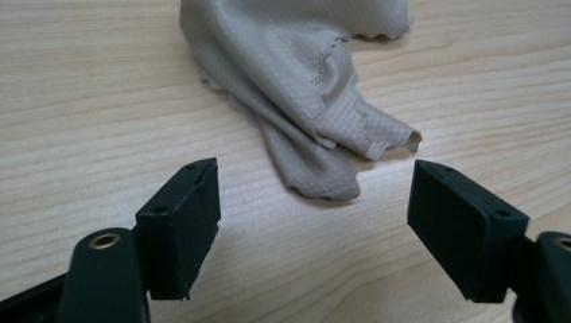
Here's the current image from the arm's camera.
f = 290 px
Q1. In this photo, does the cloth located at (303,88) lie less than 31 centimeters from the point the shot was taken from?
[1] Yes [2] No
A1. 1

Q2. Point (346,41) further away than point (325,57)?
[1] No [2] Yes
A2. 2

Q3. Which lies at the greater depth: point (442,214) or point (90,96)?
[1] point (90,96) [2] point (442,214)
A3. 1

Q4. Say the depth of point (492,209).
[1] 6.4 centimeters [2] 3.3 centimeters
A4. 1

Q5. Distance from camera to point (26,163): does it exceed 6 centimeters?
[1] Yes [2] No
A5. 1

